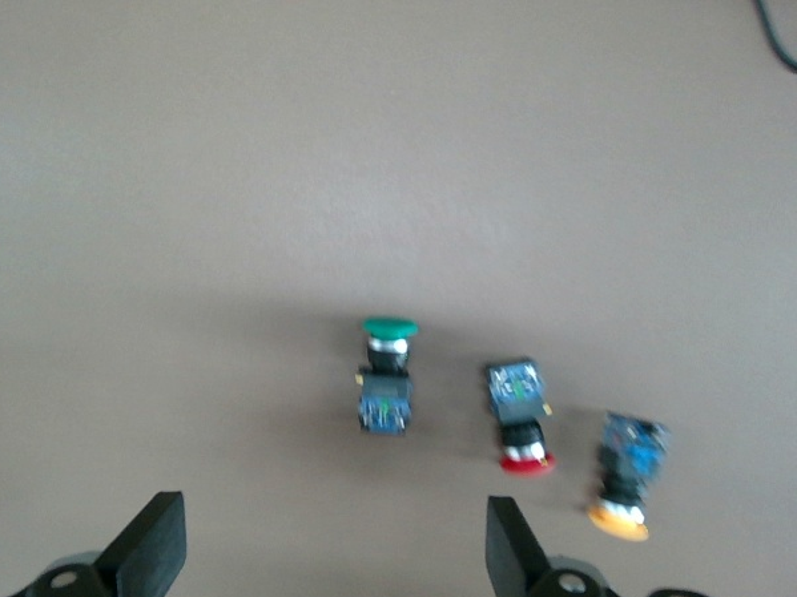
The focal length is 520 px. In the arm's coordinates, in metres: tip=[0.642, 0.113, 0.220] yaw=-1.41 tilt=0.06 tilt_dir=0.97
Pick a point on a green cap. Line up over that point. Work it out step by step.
Green cap: pixel (387, 329)
Where the gripper would land: (368, 388)
Gap right in the image ≈ 0.014 m
Gap up in the image ≈ 0.040 m
Image right, in the arm's axes = (cos(yaw), sin(yaw)) = (cos(-1.41), sin(-1.41)) = (0.160, -0.987)
Image up, in the arm's axes = (-sin(yaw), cos(yaw)) = (0.987, 0.160)
Move = gap right × image right + gap up × image up = 0.014 × (0.160, -0.987) + 0.040 × (0.987, 0.160) = (0.042, -0.007) m
Target = tip + move = (0.642, 0.113) + (0.042, -0.007) = (0.684, 0.106) m
Length of the move = √(0.042² + (-0.007)²) = 0.043 m
Lined up already (within 0.02 m)? 0.043 ≥ 0.02, so no
